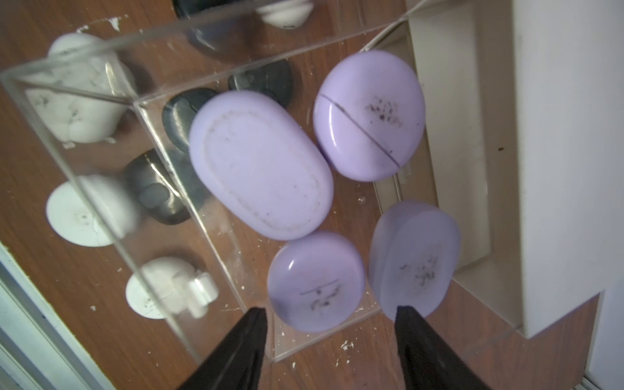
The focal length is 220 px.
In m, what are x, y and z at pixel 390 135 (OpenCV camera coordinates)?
(0.030, -0.025, 0.095)

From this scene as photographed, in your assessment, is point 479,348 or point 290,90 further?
point 479,348

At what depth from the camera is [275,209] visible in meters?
0.09

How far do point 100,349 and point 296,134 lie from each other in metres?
0.27

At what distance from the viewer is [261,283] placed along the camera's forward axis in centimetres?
22.8

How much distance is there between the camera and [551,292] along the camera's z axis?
0.391 ft

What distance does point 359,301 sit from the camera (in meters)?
0.11

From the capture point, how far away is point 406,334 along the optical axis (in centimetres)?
8.7

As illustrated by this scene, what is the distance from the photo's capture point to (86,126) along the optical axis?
0.15 metres

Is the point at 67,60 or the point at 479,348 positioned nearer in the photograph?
the point at 67,60

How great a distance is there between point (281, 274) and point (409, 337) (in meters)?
0.06

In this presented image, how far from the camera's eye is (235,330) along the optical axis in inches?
3.00

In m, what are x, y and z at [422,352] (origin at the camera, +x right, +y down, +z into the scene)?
(0.033, 0.049, 0.073)

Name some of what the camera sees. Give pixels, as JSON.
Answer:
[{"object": "clear drawer", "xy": [111, 202]}]

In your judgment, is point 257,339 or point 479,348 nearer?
point 257,339

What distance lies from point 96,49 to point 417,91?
0.646 ft

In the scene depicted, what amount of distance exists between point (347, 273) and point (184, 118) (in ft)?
0.50

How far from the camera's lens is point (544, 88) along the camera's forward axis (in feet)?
0.28
